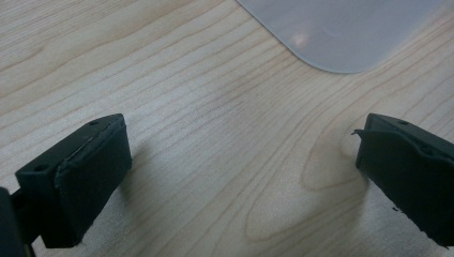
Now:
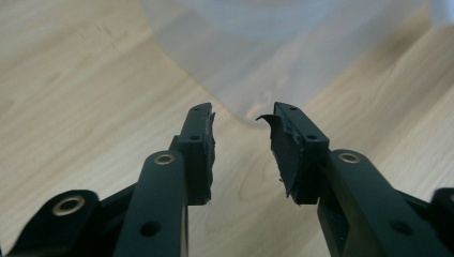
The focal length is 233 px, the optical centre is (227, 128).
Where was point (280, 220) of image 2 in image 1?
[372, 227]
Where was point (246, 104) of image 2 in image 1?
[309, 34]
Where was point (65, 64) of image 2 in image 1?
out of view
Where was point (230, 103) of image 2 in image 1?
[282, 30]
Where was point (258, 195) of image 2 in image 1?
[334, 183]
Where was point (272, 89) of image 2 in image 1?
[348, 16]
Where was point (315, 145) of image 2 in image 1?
on the gripper
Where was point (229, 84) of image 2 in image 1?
[280, 0]
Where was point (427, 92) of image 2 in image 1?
out of view
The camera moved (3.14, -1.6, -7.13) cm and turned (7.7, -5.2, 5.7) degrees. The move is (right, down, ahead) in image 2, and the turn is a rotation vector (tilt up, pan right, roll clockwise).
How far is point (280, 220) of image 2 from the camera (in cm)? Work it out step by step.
Same point in image 1: (372, 227)
Lens distortion: small
Corrected for the turn = (372, 227) rotated by (-7.7, 5.2, -5.7) degrees = (427, 256)
Shift in x = 427 - 280 = 147 px
Pixels from centre = 427 - 227 = 200 px
Depth = (focal length * move right - pixels from centre * move ahead) / shift = (233 * 3.14 - 200 * (-7.13)) / 147 = (731.62 - (-1426)) / 147 = 2157.62 / 147 = 14.7 cm
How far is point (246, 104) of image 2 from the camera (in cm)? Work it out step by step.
Same point in image 1: (309, 34)
Lens distortion: small
Corrected for the turn = (309, 34) rotated by (-7.7, 5.2, -5.7) degrees = (321, 58)
Shift in x = 321 - 246 = 75 px
Pixels from centre = 321 - 227 = 94 px
Depth = (focal length * move right - pixels from centre * move ahead) / shift = (233 * 3.14 - 94 * (-7.13)) / 75 = (731.62 - (-670.22)) / 75 = 1401.84 / 75 = 18.7 cm
